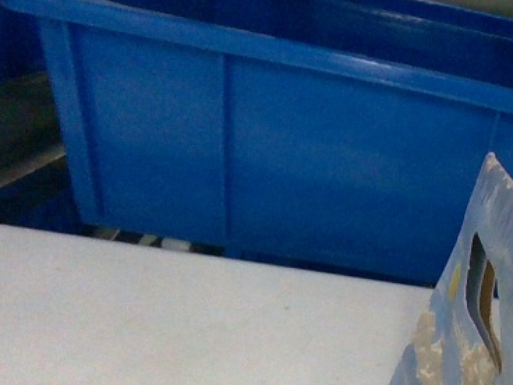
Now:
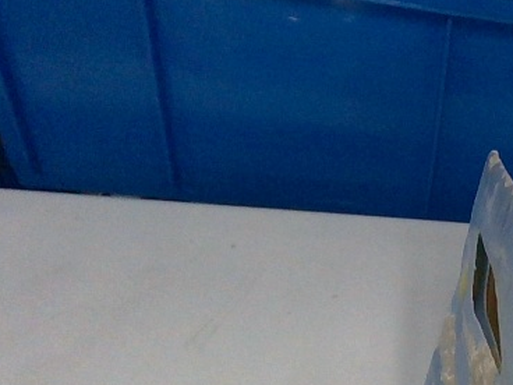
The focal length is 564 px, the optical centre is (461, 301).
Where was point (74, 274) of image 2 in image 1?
[141, 325]
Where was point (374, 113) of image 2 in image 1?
[419, 188]
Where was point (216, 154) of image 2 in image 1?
[269, 211]
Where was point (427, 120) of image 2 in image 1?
[467, 198]
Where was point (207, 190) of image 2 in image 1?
[255, 242]
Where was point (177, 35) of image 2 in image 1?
[249, 107]
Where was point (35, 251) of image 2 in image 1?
[106, 300]
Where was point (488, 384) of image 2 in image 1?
moved
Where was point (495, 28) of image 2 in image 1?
out of view
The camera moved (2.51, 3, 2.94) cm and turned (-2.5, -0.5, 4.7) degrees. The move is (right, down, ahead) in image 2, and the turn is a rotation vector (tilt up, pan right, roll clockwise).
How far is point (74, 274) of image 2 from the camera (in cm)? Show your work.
In image 1: (141, 325)
Lens distortion: too large to triangulate
Depth ≈ 30.1 cm
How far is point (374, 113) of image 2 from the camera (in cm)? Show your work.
In image 1: (419, 188)
Lens distortion: small
Without the rotation = (419, 188) rotated by (2.5, 0.5, -4.7) degrees = (413, 166)
Shift in y = 166 - 113 = 53 px
Pixels from centre = 166 - 301 = -135 px
Depth = (focal length × move down - pixels from centre × move ahead) / shift = (564 × 3 - (-135) × 2.94) / 53 = (1692 - (-396.9)) / 53 = 2088.9 / 53 = 39.4 cm
